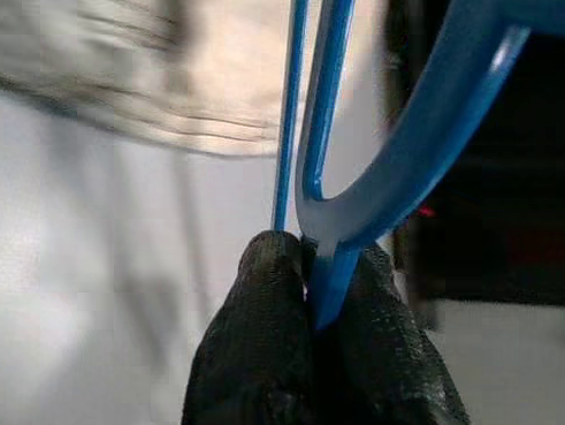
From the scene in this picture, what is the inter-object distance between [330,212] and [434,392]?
28 mm

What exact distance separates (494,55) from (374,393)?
46 millimetres

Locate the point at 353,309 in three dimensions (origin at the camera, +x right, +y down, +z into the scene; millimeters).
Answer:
(10, 14, 69)

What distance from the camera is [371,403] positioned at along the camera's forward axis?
62mm

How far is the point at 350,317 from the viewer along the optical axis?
0.069 m

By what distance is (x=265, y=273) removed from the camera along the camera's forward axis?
0.253ft

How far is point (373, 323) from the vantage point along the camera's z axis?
0.068m

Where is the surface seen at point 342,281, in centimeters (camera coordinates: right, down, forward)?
(0.9, 1.0, 6.9)

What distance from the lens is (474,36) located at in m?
0.060

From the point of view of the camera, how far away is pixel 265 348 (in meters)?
0.063

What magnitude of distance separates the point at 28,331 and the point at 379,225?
0.342ft

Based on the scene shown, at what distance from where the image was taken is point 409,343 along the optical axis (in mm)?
66

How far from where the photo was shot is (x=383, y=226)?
0.206 ft

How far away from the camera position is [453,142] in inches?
2.49

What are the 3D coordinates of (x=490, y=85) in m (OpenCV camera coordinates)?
(0.027, -0.017, 0.062)
